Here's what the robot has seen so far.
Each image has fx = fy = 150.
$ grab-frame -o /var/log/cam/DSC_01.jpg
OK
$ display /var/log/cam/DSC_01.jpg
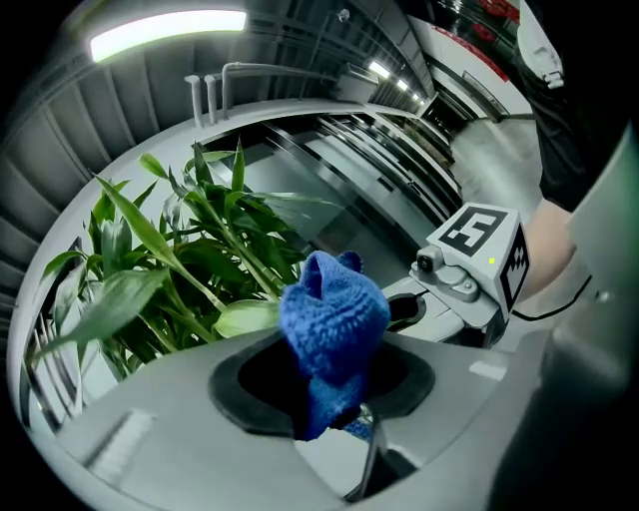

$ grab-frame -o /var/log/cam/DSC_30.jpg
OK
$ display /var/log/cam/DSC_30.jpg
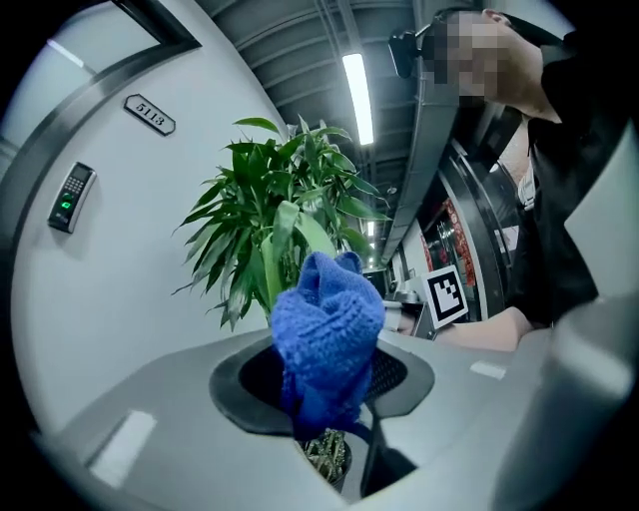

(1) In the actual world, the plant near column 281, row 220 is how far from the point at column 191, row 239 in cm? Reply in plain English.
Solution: Straight-line distance, the plant near column 281, row 220 to the point at column 191, row 239: 40 cm.
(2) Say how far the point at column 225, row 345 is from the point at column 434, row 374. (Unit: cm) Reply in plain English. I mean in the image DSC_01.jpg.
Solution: The distance of the point at column 225, row 345 from the point at column 434, row 374 is about 11 cm.
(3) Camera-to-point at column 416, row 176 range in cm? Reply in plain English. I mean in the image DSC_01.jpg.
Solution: Relative to the camera, the point at column 416, row 176 sits at a depth of 199 cm.
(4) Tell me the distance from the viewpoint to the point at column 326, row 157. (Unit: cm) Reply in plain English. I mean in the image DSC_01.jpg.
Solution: Looking through the camera, the point at column 326, row 157 is about 132 cm away.
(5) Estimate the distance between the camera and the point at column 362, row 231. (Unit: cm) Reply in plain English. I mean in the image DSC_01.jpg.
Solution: By my estimate, the point at column 362, row 231 is 111 cm from the camera.
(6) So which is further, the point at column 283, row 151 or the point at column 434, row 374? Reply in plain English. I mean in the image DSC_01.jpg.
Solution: Comparing how far the point at column 283, row 151 and the point at column 434, row 374 are from the camera, the farther is the point at column 283, row 151.
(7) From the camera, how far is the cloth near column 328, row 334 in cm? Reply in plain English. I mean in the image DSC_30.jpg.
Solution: Along the camera's viewing axis, the cloth near column 328, row 334 is 7 cm out.
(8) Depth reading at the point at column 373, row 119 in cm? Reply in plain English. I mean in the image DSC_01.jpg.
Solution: Relative to the camera, the point at column 373, row 119 sits at a depth of 225 cm.
